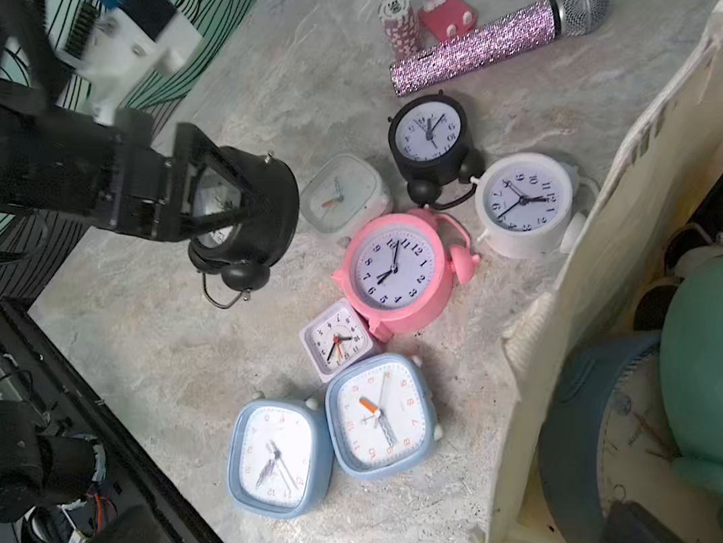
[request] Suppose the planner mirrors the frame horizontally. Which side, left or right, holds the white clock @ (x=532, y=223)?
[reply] left
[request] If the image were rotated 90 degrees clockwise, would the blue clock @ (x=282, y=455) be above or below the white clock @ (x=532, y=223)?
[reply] above
